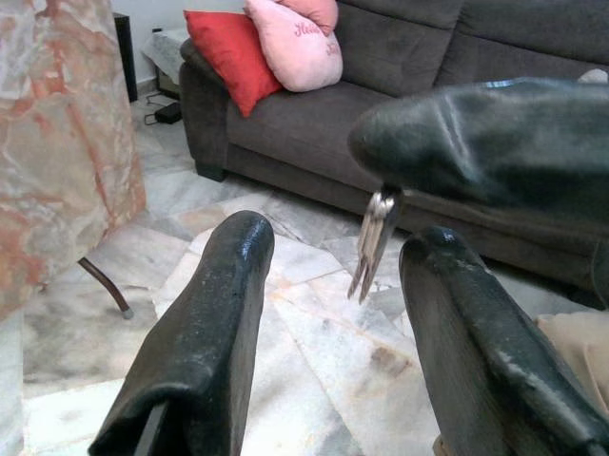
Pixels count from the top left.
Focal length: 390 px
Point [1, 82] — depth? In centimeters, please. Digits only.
63.9
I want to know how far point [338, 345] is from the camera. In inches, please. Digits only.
42.0
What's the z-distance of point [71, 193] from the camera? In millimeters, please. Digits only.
826
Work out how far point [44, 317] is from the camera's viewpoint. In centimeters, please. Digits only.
100.6
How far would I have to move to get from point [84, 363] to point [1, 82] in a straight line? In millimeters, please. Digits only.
640
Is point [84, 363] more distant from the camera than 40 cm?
Yes
